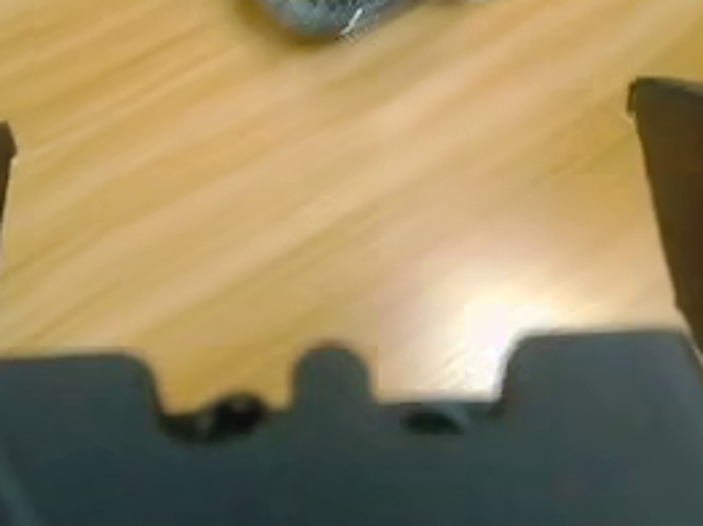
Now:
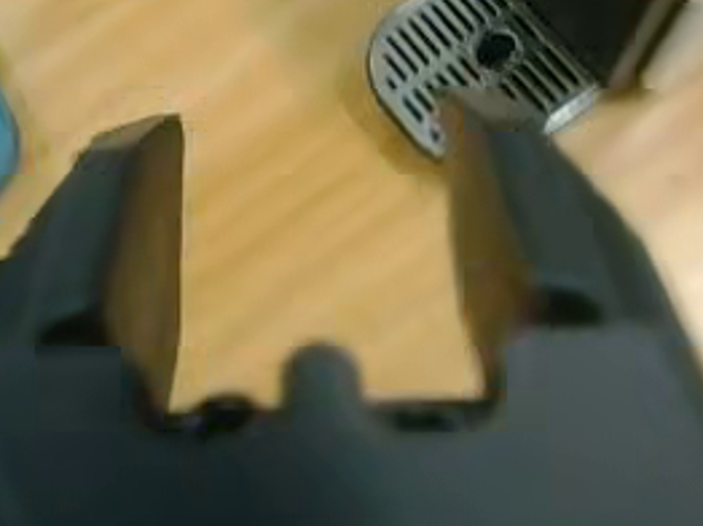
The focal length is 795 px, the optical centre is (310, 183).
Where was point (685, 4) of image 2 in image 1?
out of view
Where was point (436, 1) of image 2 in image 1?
out of view
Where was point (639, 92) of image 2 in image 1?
out of view
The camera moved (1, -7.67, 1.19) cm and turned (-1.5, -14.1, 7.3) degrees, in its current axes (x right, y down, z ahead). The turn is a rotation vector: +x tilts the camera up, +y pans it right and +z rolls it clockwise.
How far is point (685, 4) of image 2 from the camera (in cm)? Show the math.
Match in image 1: out of view, so can't triangulate
Depth by eye ~ 26.4 cm
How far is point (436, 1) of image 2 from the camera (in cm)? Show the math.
Match in image 1: out of view, so can't triangulate
Depth by eye ~ 34.8 cm
